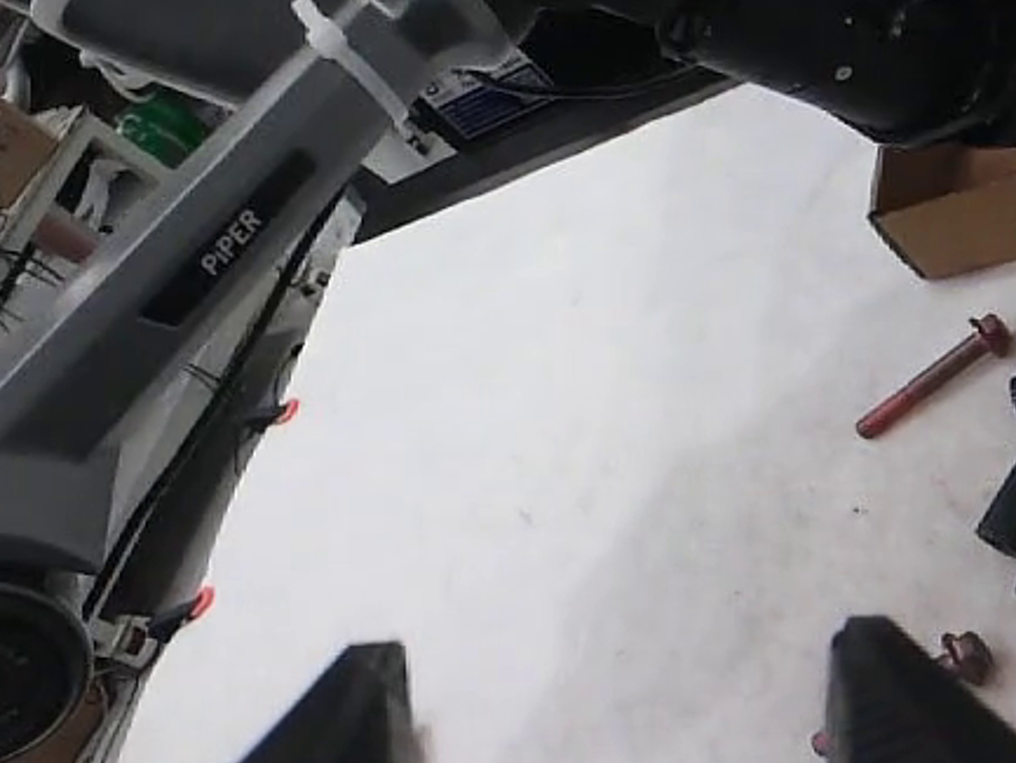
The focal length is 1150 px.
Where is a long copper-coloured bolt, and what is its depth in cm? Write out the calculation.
Pixel: (991, 336)
Edges: (857, 423), (1004, 326)
Size in pixels = √((1004 - 857)² + (423 - 326)²) = 176 px
Real size ≈ 7.2 cm
Depth = focal length · real size / size in pixels = 1150 · 7.2 / 176 = 47.0 cm
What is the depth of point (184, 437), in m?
2.832
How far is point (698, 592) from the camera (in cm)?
51.2
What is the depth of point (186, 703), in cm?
76.3
